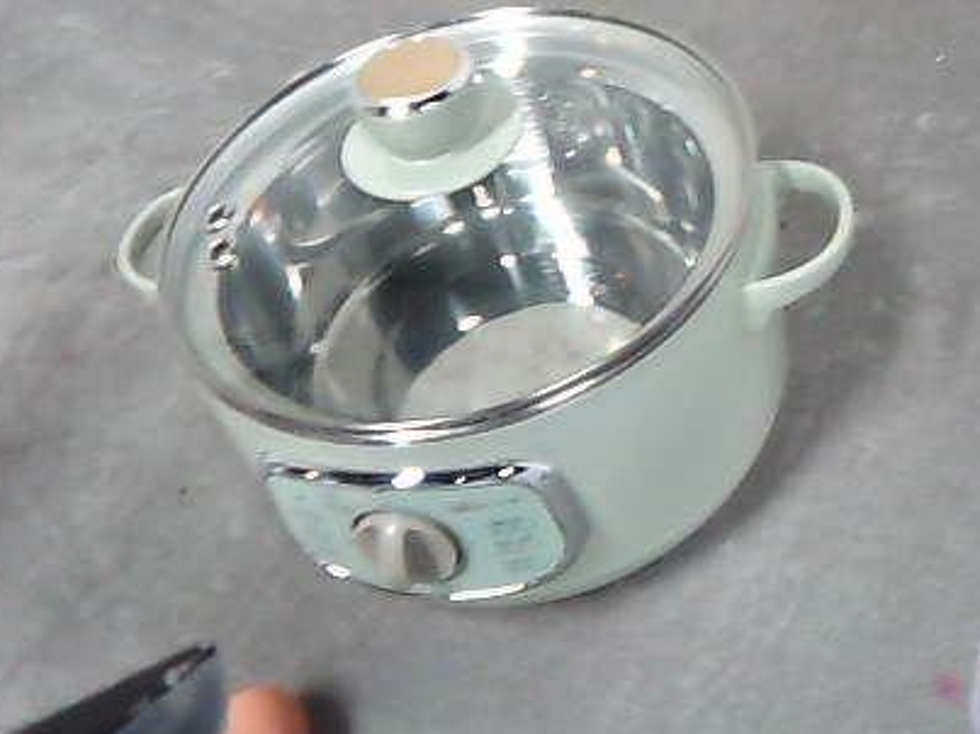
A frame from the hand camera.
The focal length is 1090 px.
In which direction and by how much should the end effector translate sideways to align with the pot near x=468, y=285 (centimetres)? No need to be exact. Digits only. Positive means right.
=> -8
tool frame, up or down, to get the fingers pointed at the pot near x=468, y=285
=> down
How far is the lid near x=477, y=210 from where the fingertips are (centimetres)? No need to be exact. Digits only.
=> 43
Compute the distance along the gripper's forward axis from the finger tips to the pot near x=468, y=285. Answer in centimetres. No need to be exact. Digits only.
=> 43
